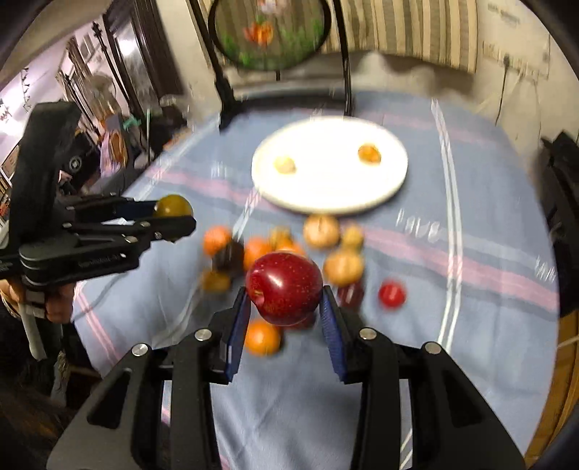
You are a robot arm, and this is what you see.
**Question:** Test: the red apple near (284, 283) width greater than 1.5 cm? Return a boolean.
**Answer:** true

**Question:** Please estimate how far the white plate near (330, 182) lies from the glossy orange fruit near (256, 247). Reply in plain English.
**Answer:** I'd say 16.6 cm.

